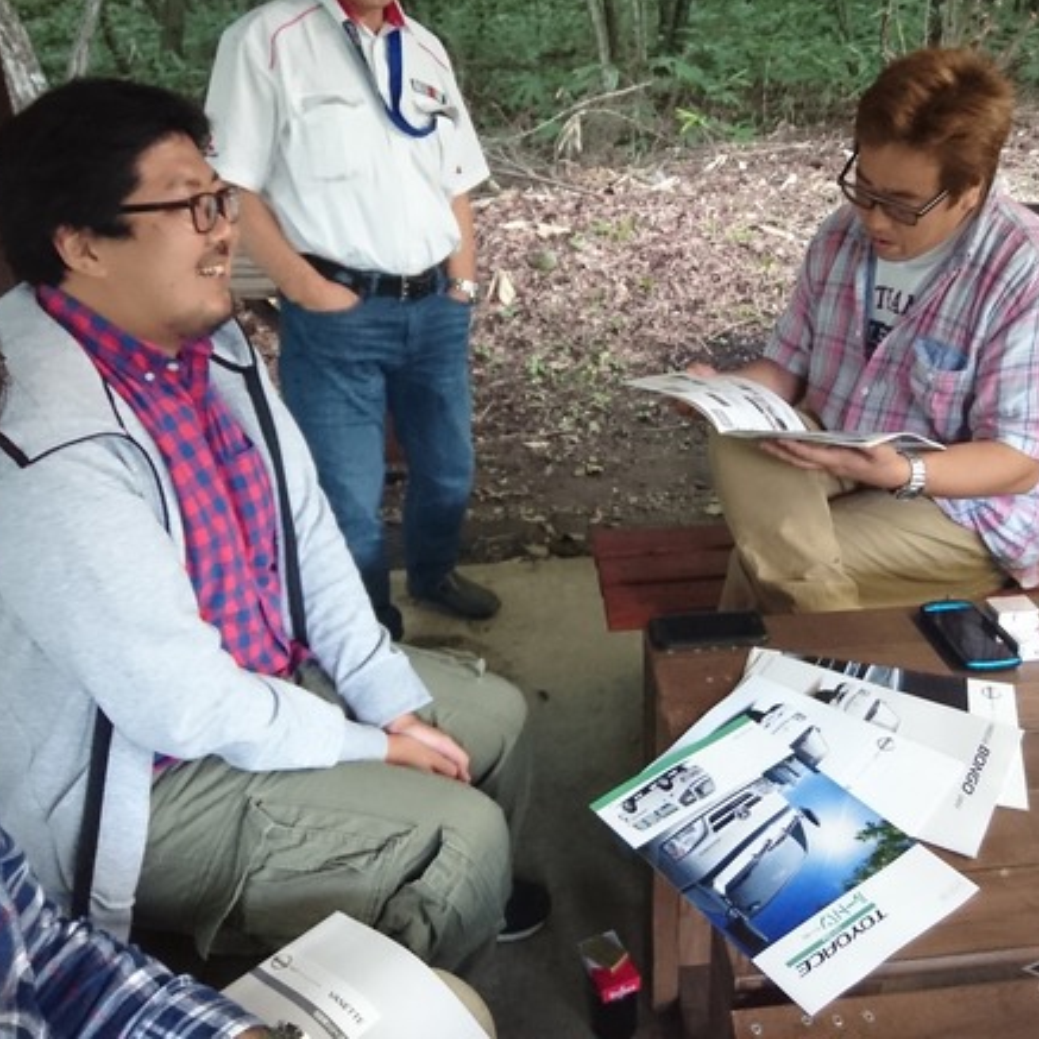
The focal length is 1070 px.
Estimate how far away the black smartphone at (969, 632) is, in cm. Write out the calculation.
Edges: (934, 601), (1000, 672)
Real size across the view ≈ 14.5 cm
Apparent size = √((1000 − 934)² + (672 − 601)²) = 97 px
Distance = focal length × real size / apparent size = 1070 × 14.5 / 97 = 159.9 cm
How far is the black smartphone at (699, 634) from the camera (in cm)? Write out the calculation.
Edges: (645, 634), (766, 627)
Real size across the view ≈ 18.6 cm
Apparent size = √((766 − 645)² + (634 − 627)²) = 121 px
Distance = focal length × real size / apparent size = 1070 × 18.6 / 121 = 164.5 cm
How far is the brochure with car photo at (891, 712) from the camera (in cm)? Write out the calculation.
Edges: (749, 652), (1028, 796)
Real size across the view ≈ 43.1 cm
Apparent size = √((1028 − 749)² + (796 − 652)²) = 314 px
Distance = focal length × real size / apparent size = 1070 × 43.1 / 314 = 146.9 cm
